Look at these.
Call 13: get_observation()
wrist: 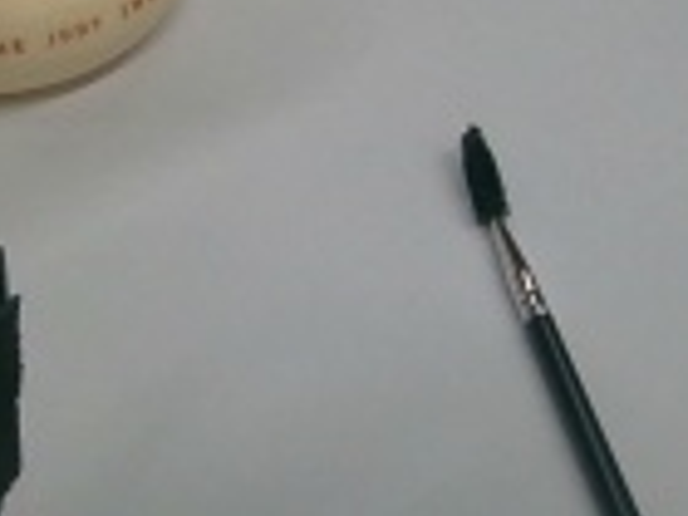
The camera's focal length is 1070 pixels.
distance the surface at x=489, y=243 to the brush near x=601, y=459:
61 mm
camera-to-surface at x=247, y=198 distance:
254 mm
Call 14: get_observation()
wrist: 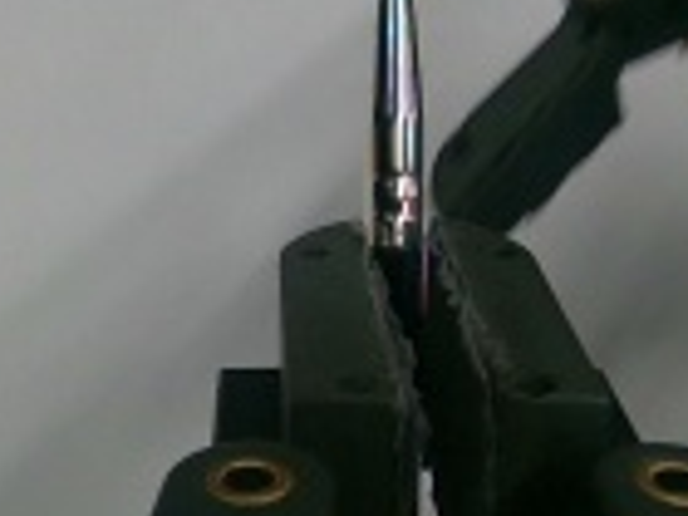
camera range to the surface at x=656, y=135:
329 mm
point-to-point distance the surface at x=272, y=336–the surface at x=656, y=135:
150 mm
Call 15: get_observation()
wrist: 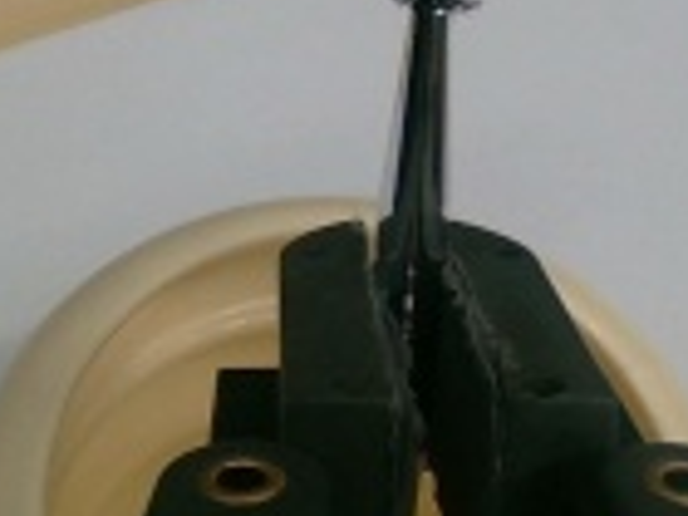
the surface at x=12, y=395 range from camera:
135 mm
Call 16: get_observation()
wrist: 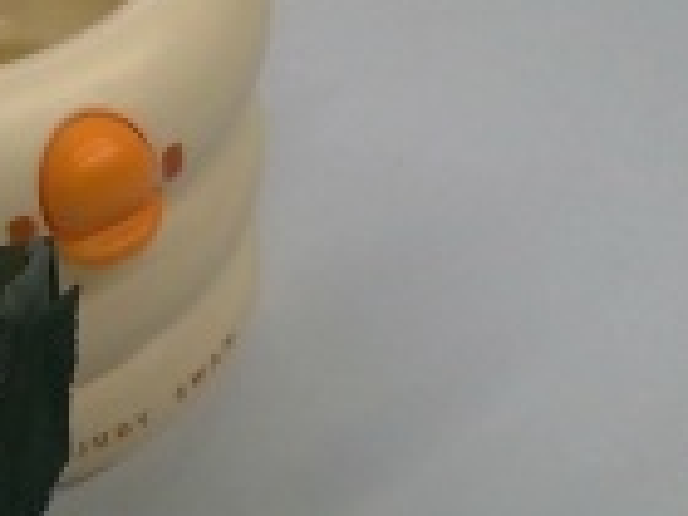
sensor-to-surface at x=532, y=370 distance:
234 mm
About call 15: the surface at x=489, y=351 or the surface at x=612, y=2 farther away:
The surface at x=612, y=2
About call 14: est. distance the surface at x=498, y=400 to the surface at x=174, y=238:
184 mm
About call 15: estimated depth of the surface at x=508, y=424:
80 mm
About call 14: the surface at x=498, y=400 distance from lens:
80 mm
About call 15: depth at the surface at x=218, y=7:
318 mm
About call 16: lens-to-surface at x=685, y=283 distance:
253 mm
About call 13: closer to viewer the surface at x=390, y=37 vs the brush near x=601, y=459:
The brush near x=601, y=459
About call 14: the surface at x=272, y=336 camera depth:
245 mm
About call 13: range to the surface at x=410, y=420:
217 mm
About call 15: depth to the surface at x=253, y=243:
153 mm
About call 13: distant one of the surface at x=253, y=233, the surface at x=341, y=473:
The surface at x=253, y=233
